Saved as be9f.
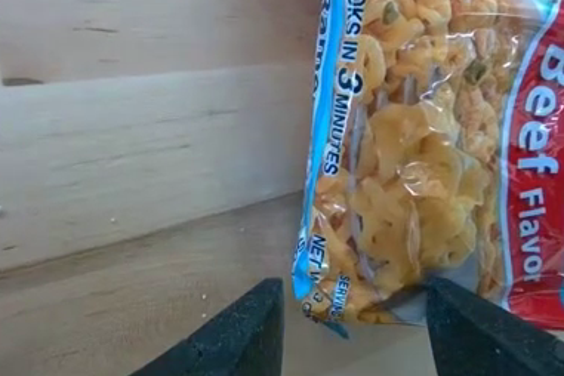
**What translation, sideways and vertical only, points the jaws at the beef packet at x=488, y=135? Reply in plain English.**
0.027 meters to the right and 0.036 meters up in the gripper frame.

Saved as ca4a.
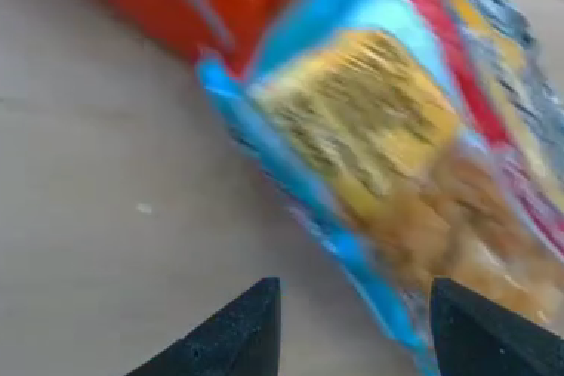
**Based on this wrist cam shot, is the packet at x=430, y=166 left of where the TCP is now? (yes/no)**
no

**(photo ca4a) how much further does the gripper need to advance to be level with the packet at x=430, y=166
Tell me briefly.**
That'd be 0.008 meters.

